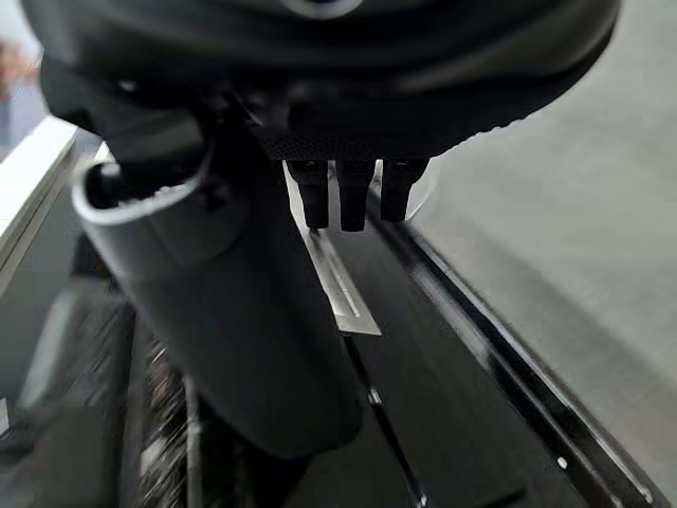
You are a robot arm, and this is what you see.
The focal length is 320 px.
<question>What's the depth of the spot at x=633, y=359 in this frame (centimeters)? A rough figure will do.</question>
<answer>46 centimeters.</answer>
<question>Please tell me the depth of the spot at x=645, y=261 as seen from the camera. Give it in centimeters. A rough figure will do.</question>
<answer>47 centimeters.</answer>
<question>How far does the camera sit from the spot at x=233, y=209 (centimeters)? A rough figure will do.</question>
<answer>5 centimeters.</answer>
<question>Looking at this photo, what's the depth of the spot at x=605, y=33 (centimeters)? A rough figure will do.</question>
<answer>4 centimeters.</answer>
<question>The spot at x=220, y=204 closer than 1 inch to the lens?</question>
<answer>No.</answer>
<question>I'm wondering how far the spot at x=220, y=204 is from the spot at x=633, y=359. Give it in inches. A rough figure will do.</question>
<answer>24 inches.</answer>
